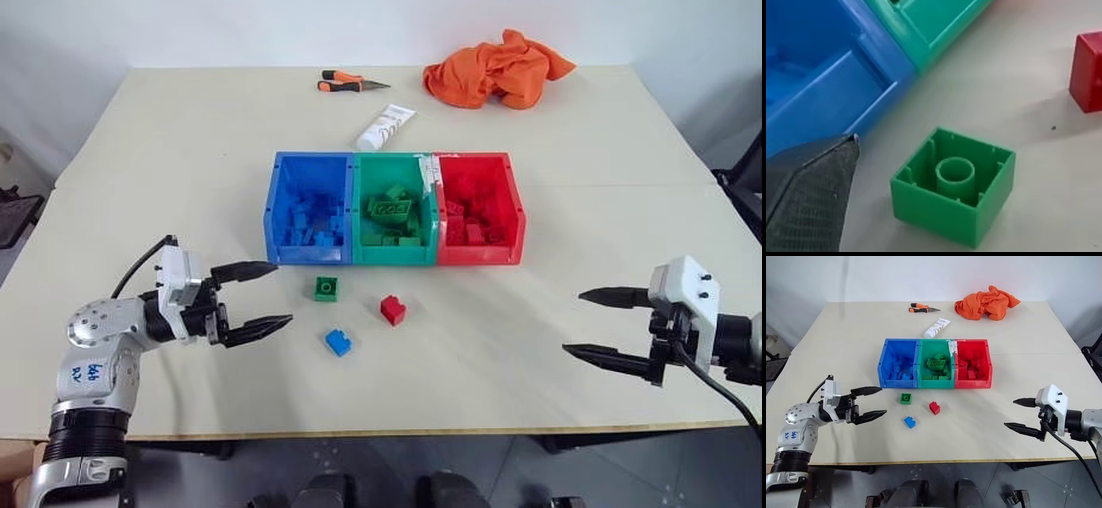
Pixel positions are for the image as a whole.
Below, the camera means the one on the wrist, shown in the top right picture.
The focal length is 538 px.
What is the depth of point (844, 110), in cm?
18.4
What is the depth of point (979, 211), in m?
0.169
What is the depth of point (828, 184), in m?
0.086
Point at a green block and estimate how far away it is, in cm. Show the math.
Location: (953, 186)
Edges: (933, 230), (969, 138)
Size in pixels = sqrt((969 - 933)^2 + (230 - 138)^2) = 99 px
Actual size ≈ 3.5 cm
Distance = focal length * actual size / size in pixels = 538 * 3.5 / 99 = 19.0 cm
